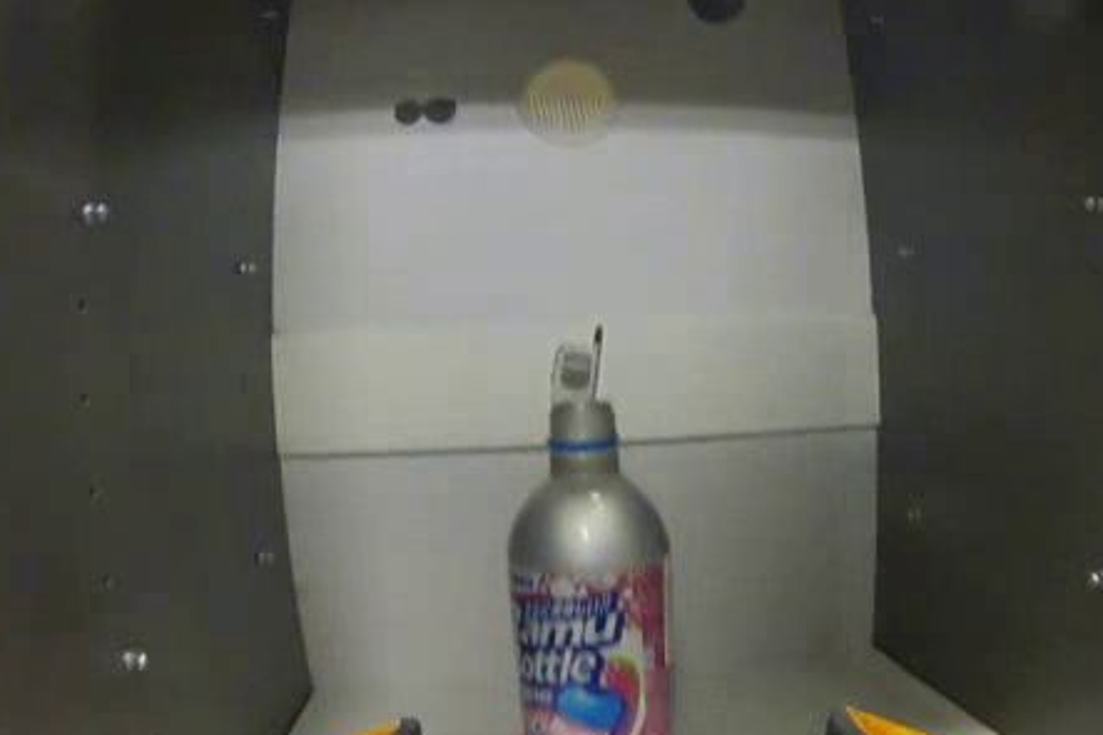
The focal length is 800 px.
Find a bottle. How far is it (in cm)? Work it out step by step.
Pixel: (586, 551)
Endpoints: (512, 582), (666, 576)
Apparent size = √((666 - 512)² + (582 - 576)²) = 154 px
Actual size ≈ 5.4 cm
Depth = focal length · actual size / apparent size = 800 · 5.4 / 154 = 28.1 cm
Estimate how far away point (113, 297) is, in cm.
22.4
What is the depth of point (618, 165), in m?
0.429
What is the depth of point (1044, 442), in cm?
28.9
